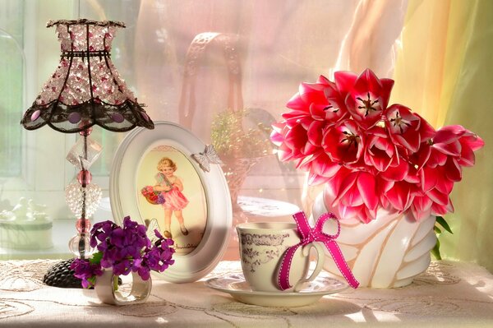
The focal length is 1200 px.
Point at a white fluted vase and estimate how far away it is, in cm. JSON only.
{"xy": [381, 247], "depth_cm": 132.0}
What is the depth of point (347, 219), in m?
1.31
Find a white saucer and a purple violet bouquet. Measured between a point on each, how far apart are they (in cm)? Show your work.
White saucer: at (276, 297), depth ≈ 121.2 cm
Purple violet bouquet: at (123, 251), depth ≈ 117.6 cm
Gap in the image plane ≈ 15.8 cm
Depth gap = 121.2 - 117.6 = 3.6 cm
Straight-line distance = √(gap in the image plane² + depth gap²) = √(15.8² + 3.6²) = 16.2 cm
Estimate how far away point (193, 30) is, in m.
1.54
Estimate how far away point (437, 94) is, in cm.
158.6
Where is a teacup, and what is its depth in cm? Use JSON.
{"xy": [271, 253], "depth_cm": 123.5}
